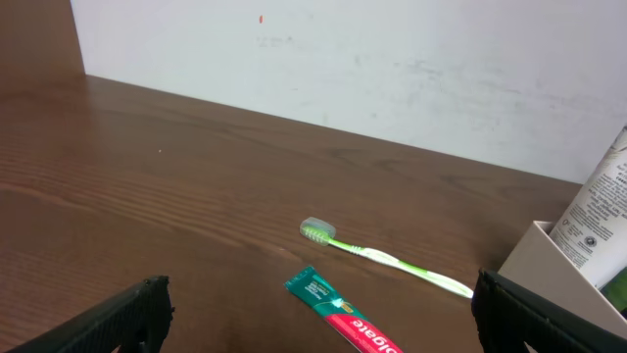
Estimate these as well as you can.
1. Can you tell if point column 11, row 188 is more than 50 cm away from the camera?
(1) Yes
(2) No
2
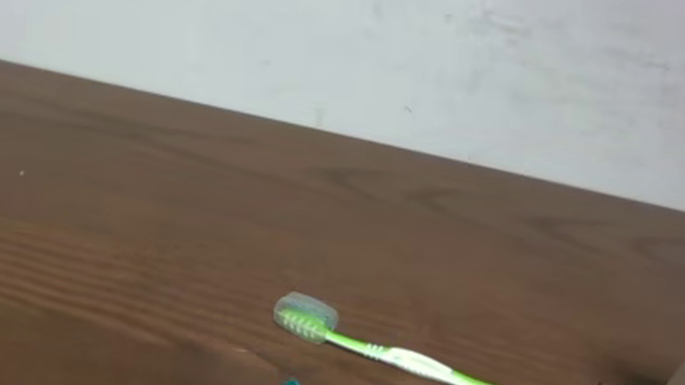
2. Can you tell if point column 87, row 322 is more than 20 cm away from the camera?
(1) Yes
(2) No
1
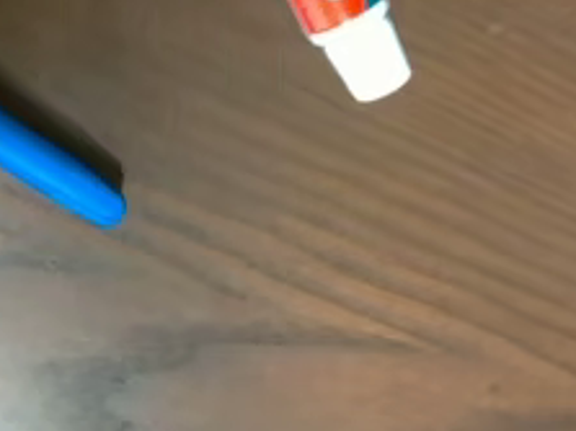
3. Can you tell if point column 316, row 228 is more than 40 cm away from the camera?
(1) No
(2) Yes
1
